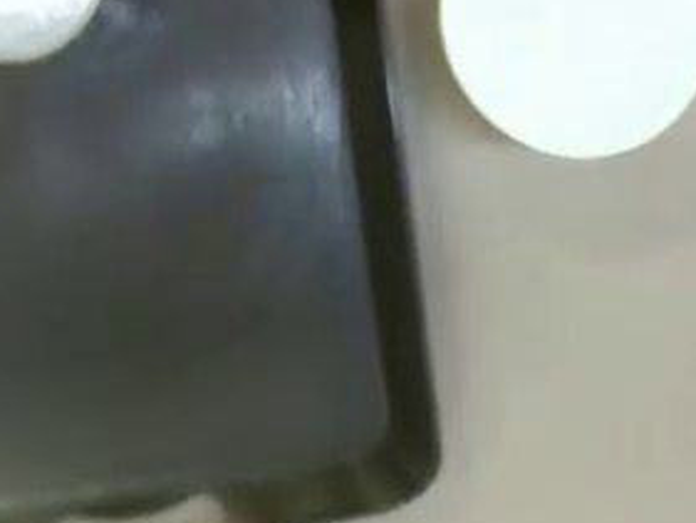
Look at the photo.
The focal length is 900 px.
Question: i need the depth for the spot at 491,397
Answer: ~42.7cm

Question: Could you estimate how far the spot at 583,35 is from the camera?
Answer: ~35.1cm

Question: Tell me how far into the scene the spot at 506,353 sits, measured from the camera.
Answer: ~42.4cm

Question: Need depth of the spot at 256,407 from the camera.
Answer: ~40.0cm

